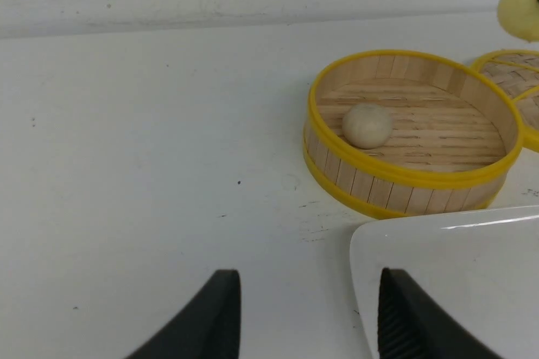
Question: Quick one: depth of the basket seen at (394, 176) (cm)?
Answer: 44.7 centimetres

Question: How far away does the yellow bun seen at (527, 21) sit from the point where this was shot (cm)?
Answer: 41.6 centimetres

Question: Check whether the width of the basket seen at (394, 176) is under 39 centimetres. Yes or no?
Answer: Yes

